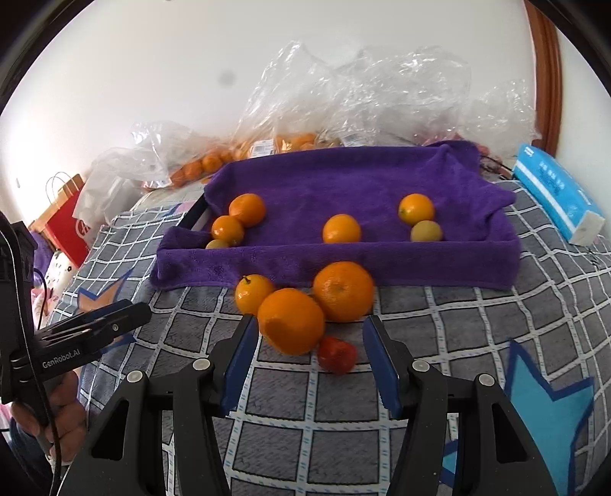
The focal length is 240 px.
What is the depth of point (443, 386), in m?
0.061
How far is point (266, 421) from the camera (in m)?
0.114
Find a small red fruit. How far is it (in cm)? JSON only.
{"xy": [336, 353], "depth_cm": 12.6}
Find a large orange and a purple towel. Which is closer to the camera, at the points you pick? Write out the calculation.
Large orange: pixel (291, 321), depth ≈ 12.8 cm
Purple towel: pixel (304, 188), depth ≈ 29.1 cm
Compare the depths: 12.8 < 29.1
Closer: large orange
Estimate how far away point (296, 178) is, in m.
0.315
